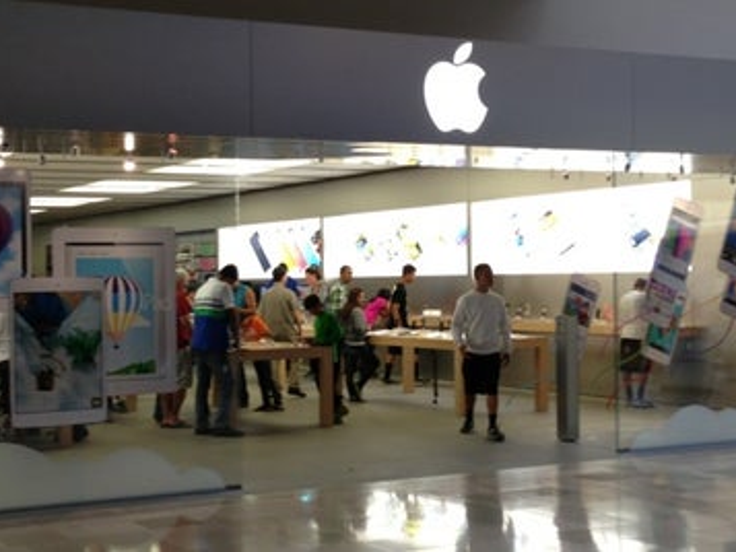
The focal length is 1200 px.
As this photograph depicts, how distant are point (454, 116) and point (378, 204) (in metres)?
7.56

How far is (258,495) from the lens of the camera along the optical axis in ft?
25.7

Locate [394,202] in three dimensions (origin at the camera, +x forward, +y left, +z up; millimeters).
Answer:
(15961, -352, 973)

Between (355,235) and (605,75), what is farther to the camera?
(355,235)

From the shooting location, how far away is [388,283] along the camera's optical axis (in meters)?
16.3

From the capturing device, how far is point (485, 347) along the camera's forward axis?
1029 centimetres

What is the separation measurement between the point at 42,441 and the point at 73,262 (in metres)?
1.14

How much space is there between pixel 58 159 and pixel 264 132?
135 centimetres

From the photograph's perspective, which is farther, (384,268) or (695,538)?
(384,268)

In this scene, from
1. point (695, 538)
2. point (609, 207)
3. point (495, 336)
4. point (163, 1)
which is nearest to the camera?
point (695, 538)

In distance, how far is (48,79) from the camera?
282 inches

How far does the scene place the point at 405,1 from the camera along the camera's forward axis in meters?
9.42

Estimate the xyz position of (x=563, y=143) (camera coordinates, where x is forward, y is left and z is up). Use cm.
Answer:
(906, -146, 99)

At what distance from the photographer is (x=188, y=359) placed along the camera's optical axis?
25.8 ft

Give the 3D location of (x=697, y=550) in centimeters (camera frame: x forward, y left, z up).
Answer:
(621, -167, -140)

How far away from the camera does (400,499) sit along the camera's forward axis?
769cm

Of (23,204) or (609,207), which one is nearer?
(23,204)

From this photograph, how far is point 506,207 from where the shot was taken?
1445cm

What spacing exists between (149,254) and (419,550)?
2755mm

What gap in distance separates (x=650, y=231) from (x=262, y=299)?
12.4ft

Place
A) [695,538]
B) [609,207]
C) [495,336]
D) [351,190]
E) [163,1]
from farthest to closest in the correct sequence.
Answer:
1. [351,190]
2. [609,207]
3. [495,336]
4. [163,1]
5. [695,538]

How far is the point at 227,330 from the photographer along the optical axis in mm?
8343

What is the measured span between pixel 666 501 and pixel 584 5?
4553 millimetres
